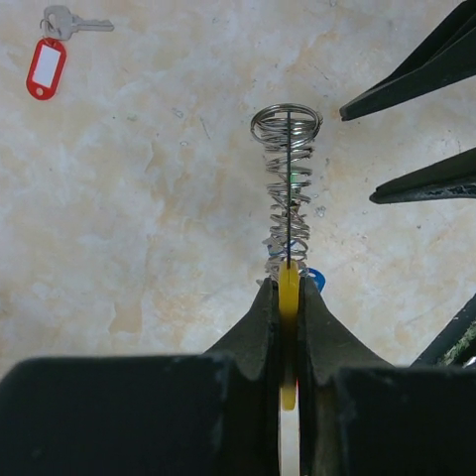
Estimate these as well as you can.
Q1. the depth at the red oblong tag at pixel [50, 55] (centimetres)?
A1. 30.4 centimetres or so.

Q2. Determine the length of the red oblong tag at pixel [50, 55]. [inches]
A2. I'd say 1.9 inches.

